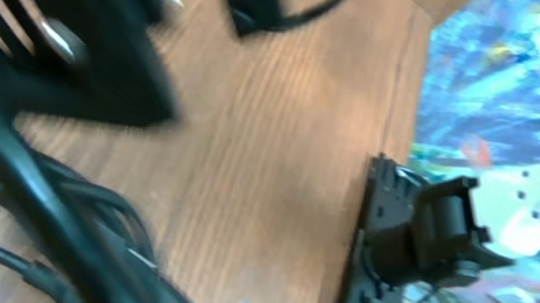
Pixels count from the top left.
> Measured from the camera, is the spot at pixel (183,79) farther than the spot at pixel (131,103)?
Yes
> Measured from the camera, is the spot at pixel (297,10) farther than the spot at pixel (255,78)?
Yes
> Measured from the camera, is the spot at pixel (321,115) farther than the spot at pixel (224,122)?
Yes
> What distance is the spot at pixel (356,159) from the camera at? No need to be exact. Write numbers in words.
Twenty-three inches
